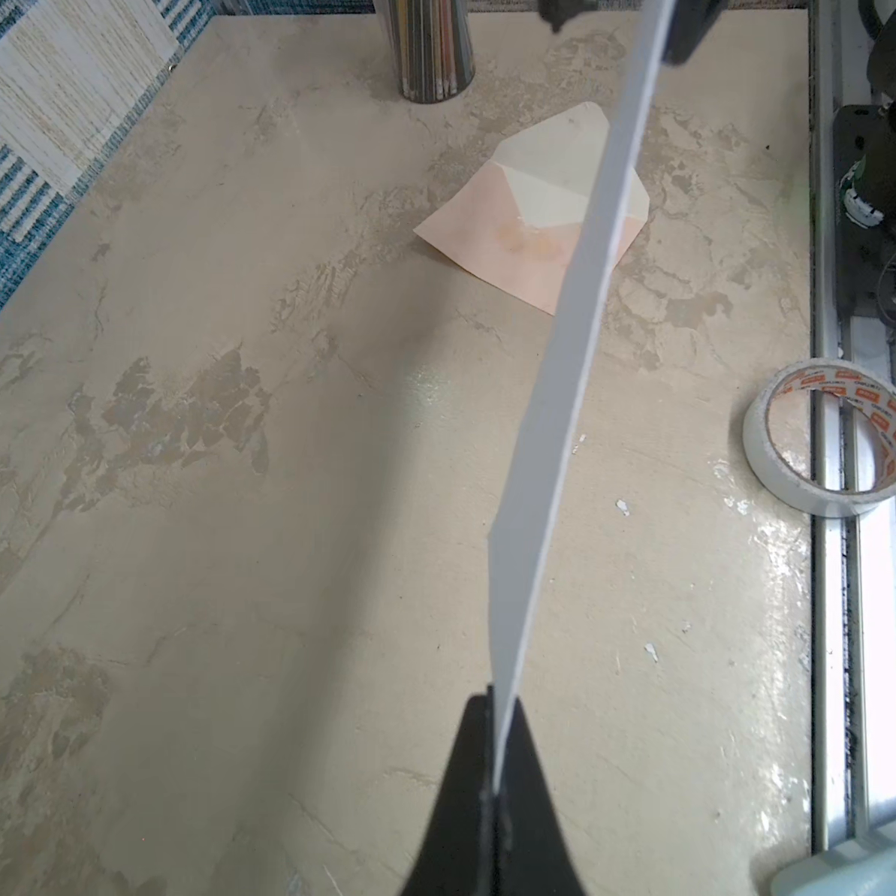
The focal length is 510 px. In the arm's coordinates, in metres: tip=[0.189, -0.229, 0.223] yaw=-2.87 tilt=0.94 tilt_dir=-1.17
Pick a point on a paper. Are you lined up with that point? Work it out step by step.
Paper: at (505, 230)
Going straight down, the gripper lands at: (555, 712)
Gap right in the picture: about -0.021 m
Gap up in the picture: about 0.341 m
Picture right, in the arm's axes = (cos(yaw), sin(yaw)) = (cos(-2.87), sin(-2.87)) = (-0.963, -0.268)
Picture up, in the arm's axes = (-sin(yaw), cos(yaw)) = (0.268, -0.963)
Move = gap right * picture right + gap up * picture up = -0.021 * (-0.963, -0.268) + 0.341 * (0.268, -0.963) = (0.112, -0.323) m
Goal = tip + move = (0.189, -0.229) + (0.112, -0.323) = (0.301, -0.552) m
Length of the move = sqrt(0.112^2 + (-0.323)^2) = 0.342 m
Lined up (within 0.02 m)? 0.342 >= 0.02, so no
